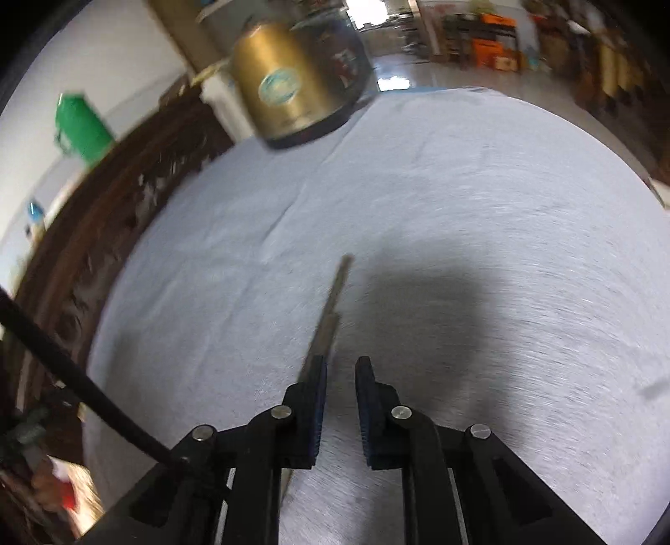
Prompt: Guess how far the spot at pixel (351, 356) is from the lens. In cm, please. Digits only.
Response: 15.2

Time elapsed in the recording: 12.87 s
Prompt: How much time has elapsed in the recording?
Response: 12.87 seconds have elapsed in the recording.

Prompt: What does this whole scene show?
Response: A black two-fingered gripper is held over a surface covered in grey cloth, with two thin brown sticks lying on it. A gold and black cylindrical object stands at the far edge, and carved dark wood runs along the left. The background is a cluttered room with a shiny floor and some orange items.

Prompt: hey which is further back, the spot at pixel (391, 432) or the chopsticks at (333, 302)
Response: chopsticks at (333, 302)

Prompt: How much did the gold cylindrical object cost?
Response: Can't tell from the photo

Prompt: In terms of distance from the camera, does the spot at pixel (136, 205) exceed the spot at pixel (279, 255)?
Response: yes

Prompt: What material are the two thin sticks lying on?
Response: Cloth

